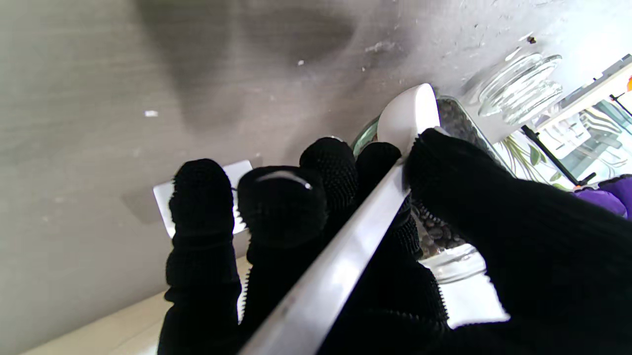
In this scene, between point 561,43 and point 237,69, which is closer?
point 237,69

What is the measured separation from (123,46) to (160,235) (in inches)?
7.28

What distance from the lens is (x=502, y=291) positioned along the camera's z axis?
59 millimetres

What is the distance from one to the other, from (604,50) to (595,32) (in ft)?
0.66

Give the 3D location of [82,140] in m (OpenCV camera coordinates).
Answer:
(-0.096, -0.014, 0.107)

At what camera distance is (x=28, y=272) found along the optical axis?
172mm

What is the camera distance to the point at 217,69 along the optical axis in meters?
0.11

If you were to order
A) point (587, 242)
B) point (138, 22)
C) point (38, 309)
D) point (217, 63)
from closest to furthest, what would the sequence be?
point (587, 242) → point (138, 22) → point (217, 63) → point (38, 309)

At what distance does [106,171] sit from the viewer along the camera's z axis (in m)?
0.13

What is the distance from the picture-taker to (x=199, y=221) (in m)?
0.09

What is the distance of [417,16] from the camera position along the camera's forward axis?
5.58 inches

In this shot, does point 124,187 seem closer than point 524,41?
Yes

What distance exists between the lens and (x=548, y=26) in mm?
242

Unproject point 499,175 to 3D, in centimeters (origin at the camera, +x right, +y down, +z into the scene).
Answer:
(4.4, 0.0, 6.7)

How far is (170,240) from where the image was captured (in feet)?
0.81

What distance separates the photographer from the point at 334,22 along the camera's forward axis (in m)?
0.12

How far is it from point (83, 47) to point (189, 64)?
0.102 feet

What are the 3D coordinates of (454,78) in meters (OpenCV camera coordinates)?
(0.117, -0.086, 0.240)

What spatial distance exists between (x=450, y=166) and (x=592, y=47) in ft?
1.78

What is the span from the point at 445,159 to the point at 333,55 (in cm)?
8.7

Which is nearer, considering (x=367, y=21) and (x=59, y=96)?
(x=59, y=96)

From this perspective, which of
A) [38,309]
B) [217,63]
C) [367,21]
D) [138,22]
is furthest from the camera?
[38,309]

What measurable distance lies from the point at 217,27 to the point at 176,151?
0.07m
